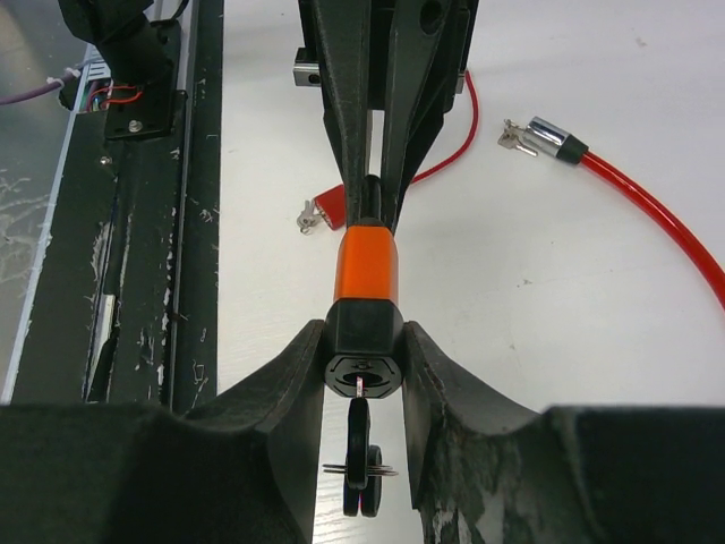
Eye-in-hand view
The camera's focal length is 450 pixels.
What depth does the camera see the point at <304, 456> at?

From the lens, the point at <304, 456> is about 8.8 centimetres away.

Range to the point at <681, 207>?

By my estimate, the point at <681, 207> is 40.6 centimetres from the camera.

Which sits closer to the camera, the point at <75, 348> or the point at <249, 384>, in this frame?

Between the point at <75, 348> and the point at <249, 384>, the one closer to the camera is the point at <249, 384>.

What distance separates the point at <272, 292> from the camera?

The z-distance from the camera to the point at <272, 292> is 38.5 centimetres.

What's the distance between the point at <304, 456> and the point at <272, 292>?

distance from the point at <304, 456> to the point at <272, 292> is roughly 30.5 centimetres

How far does the camera sit from the point at <163, 53>?

The camera is separated from the point at <163, 53> by 50.5 centimetres.

Could you check if the point at <648, 200> is closer to the camera than 94 centimetres? (Y/N)

Y

